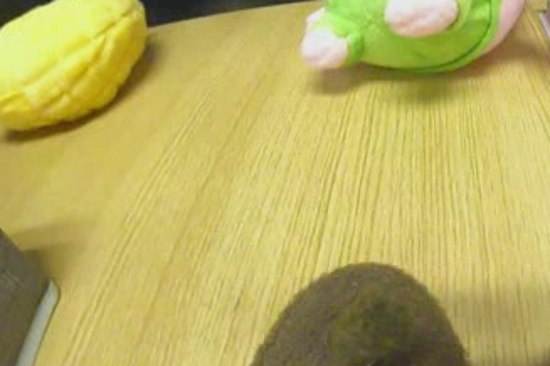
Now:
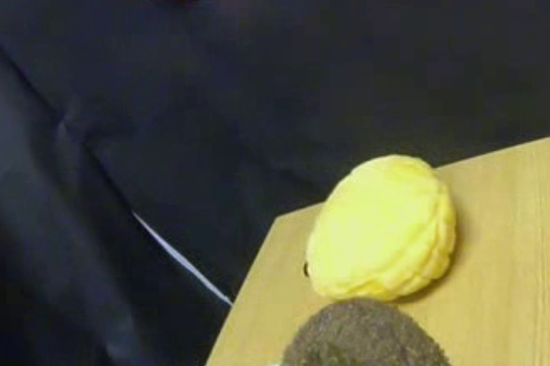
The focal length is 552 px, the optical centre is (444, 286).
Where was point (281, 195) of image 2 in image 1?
hidden
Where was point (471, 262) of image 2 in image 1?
[139, 96]
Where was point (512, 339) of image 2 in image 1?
[132, 172]
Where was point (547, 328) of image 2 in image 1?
[173, 161]
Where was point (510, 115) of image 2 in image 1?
out of view
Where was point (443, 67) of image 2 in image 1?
out of view
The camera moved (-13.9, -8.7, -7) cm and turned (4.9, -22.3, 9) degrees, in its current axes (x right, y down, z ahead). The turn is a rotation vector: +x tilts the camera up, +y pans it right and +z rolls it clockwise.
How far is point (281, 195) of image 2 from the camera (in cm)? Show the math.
Match in image 1: hidden, so can't triangulate
Depth by eye ≈ 93.4 cm
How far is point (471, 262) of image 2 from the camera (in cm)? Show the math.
Match in image 1: (139, 96)
Lens distortion: too large to triangulate
Depth by eye ≈ 55.4 cm
